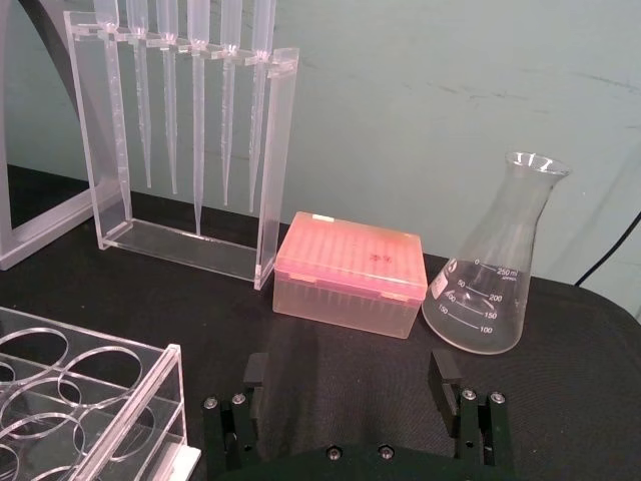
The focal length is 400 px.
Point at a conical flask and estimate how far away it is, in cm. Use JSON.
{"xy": [494, 274], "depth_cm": 29.1}
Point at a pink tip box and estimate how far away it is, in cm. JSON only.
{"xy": [352, 272], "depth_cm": 29.7}
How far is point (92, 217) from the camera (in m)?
0.40
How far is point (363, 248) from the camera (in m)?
0.33
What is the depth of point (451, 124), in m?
0.65
